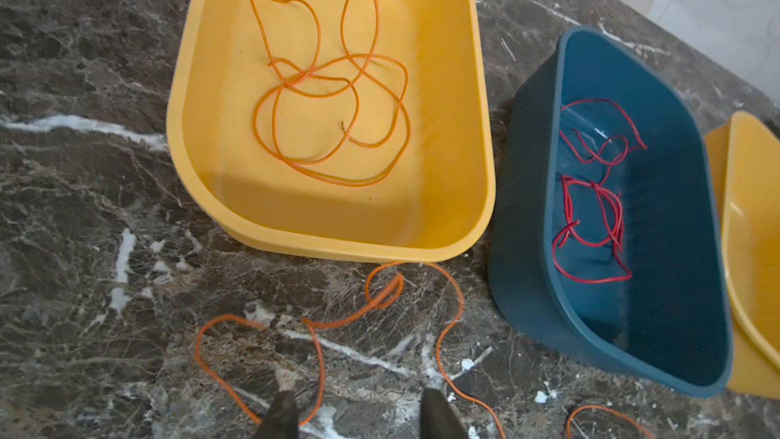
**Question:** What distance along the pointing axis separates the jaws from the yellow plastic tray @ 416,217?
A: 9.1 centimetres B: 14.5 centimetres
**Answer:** B

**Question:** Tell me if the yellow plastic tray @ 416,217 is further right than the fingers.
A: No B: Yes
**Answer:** B

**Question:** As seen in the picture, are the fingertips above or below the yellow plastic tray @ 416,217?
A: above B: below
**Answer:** B

